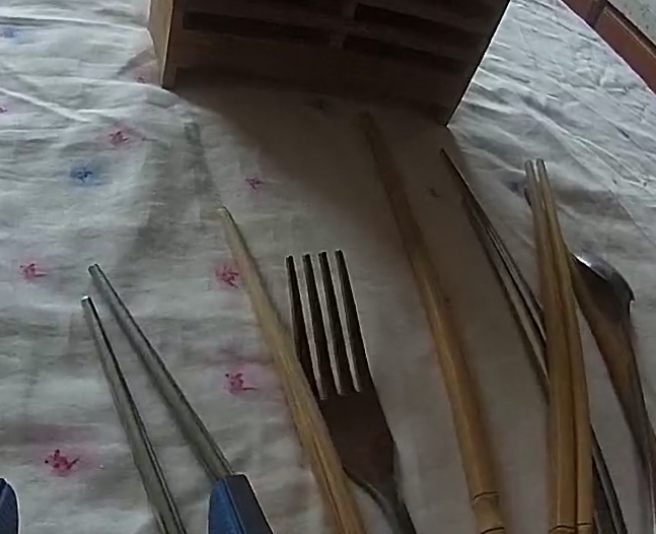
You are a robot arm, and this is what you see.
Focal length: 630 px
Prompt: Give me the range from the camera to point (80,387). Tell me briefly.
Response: I'd say 0.142 m.

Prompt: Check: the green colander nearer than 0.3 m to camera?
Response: I don't see any green colander in this image.

